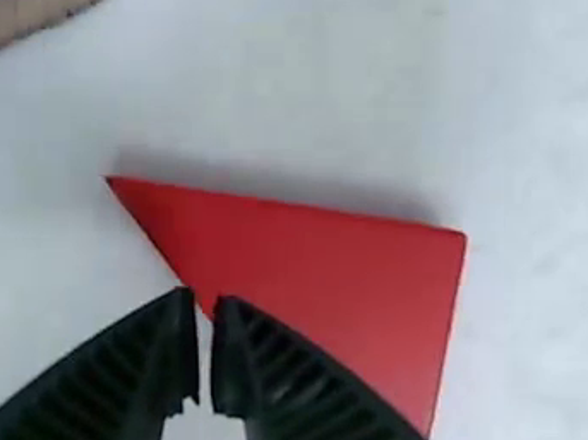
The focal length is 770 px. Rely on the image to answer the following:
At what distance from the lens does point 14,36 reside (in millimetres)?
138

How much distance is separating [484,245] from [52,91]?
91 millimetres

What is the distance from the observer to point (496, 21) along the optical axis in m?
0.159

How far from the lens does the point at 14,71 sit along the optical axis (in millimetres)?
138

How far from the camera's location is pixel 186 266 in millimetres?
145

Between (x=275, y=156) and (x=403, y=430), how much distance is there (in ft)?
0.216

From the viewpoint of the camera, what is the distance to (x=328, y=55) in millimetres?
151

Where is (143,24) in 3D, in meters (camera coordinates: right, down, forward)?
(-0.028, -0.036, 0.142)

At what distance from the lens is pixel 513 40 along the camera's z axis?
16.0 centimetres

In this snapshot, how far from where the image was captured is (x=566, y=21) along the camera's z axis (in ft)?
0.535

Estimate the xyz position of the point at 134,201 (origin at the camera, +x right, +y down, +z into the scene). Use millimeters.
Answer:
(-30, -4, 142)

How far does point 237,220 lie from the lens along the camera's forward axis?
14.6 centimetres

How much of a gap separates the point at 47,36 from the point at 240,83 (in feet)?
0.119

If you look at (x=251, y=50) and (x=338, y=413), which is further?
(x=251, y=50)

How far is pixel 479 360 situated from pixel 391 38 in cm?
6.8

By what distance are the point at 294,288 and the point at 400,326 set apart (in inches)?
0.92

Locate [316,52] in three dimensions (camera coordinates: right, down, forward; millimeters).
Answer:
(4, -32, 150)

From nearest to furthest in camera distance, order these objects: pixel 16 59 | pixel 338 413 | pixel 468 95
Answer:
pixel 338 413 → pixel 16 59 → pixel 468 95

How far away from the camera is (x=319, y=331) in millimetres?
152

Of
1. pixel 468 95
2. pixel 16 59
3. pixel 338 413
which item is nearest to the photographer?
pixel 338 413

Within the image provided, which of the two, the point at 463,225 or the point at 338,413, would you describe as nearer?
the point at 338,413

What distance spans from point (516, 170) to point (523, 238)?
1.4 centimetres
